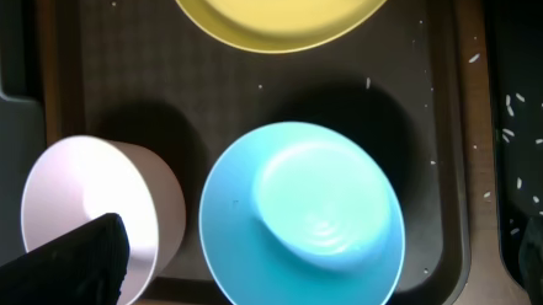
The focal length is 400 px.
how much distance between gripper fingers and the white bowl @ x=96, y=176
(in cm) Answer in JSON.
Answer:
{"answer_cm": 26.9}
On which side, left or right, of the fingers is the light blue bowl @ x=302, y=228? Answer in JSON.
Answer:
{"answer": "left"}
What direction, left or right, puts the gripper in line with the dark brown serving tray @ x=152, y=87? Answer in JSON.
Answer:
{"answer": "left"}
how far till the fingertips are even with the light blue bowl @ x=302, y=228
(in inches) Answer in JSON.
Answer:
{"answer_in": 5.3}
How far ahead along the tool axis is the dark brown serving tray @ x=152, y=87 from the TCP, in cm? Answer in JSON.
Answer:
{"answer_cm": 20.8}
